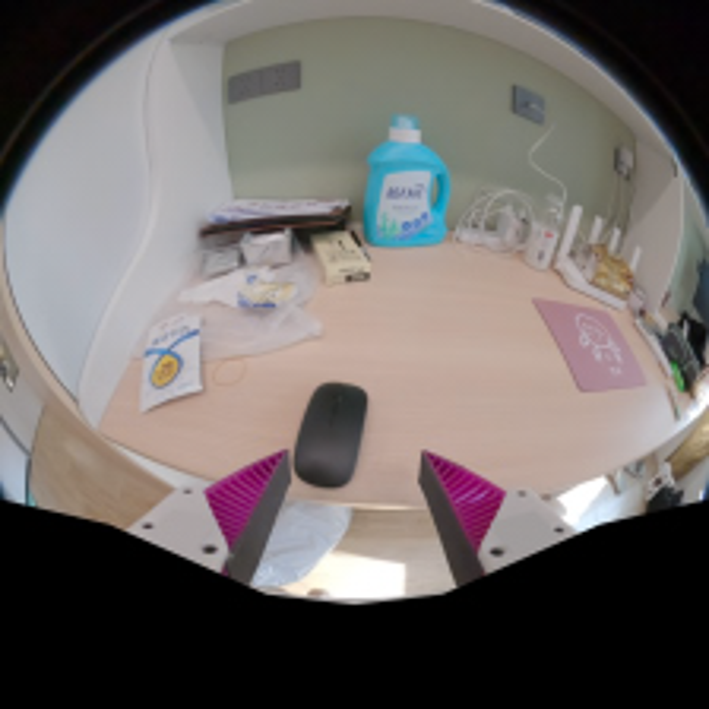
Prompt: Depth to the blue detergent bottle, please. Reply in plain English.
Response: The blue detergent bottle appears at a camera distance of 18.3 in.

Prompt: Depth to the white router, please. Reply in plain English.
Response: The white router appears at a camera distance of 19.0 in.

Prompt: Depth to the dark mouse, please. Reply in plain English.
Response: The dark mouse appears at a camera distance of 9.7 in.

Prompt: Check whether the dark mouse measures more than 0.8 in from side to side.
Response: Yes.

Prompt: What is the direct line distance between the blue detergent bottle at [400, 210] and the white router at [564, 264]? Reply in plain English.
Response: Measured in 3D, the distance from the blue detergent bottle at [400, 210] to the white router at [564, 264] is 16.3 in.

